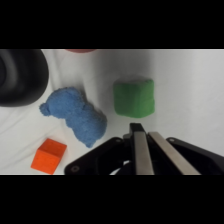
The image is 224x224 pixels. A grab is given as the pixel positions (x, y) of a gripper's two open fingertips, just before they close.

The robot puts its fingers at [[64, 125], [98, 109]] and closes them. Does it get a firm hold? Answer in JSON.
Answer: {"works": true}

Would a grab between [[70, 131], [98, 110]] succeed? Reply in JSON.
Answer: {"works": true}

